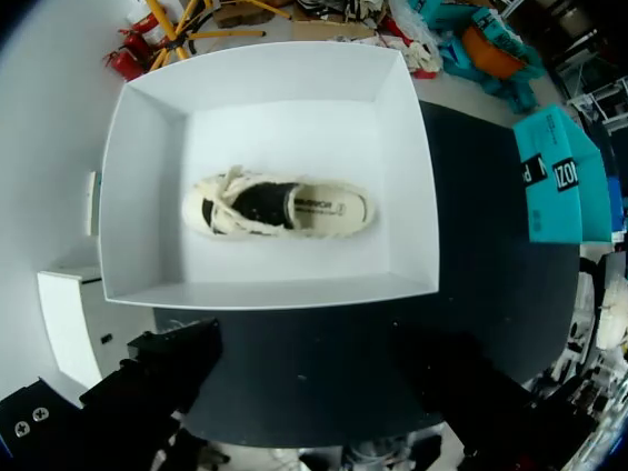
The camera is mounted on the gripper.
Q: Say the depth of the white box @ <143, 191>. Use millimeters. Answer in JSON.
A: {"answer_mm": 284}
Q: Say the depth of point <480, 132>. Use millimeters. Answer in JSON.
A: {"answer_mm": 368}
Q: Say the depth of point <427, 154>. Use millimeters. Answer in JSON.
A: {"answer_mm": 211}
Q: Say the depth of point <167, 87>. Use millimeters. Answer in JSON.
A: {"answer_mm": 242}
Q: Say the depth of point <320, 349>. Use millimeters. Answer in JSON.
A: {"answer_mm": 342}
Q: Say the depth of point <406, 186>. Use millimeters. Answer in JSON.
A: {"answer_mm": 272}
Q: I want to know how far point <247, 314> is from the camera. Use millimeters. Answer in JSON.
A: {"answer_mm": 337}
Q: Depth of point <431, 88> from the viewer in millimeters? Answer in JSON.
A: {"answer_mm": 1207}
